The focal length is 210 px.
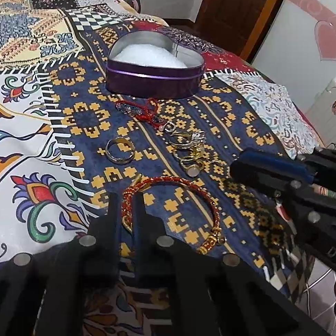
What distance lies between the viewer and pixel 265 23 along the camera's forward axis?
33.72 inches

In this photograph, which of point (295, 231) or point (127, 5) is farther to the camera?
point (127, 5)

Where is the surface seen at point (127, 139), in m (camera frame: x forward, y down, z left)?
(0.163, -0.022, 0.032)

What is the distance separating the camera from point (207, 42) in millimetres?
315

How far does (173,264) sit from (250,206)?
0.10 meters

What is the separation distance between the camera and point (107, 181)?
0.452ft

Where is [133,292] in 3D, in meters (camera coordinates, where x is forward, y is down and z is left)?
(0.087, 0.059, 0.013)

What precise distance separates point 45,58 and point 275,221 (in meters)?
0.28

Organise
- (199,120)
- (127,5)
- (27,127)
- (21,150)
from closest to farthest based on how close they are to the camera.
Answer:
(21,150) → (27,127) → (199,120) → (127,5)

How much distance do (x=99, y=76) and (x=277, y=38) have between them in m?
1.13

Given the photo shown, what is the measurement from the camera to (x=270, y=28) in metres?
0.89

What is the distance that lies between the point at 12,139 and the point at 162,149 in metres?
0.12

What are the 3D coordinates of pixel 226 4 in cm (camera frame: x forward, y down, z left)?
(146.4, -144.1, -61.9)

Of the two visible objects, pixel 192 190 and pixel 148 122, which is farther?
pixel 148 122

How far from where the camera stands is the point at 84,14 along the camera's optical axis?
0.27m

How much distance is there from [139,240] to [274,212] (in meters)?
0.12

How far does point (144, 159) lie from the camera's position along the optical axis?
0.516ft

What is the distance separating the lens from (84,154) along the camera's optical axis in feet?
0.48

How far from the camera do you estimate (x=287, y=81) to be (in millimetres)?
959

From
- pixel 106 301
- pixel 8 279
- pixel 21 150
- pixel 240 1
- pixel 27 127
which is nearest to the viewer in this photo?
pixel 8 279

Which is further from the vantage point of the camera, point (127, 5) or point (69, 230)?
point (127, 5)

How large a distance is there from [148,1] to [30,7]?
1378mm

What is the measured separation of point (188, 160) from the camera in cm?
16.5
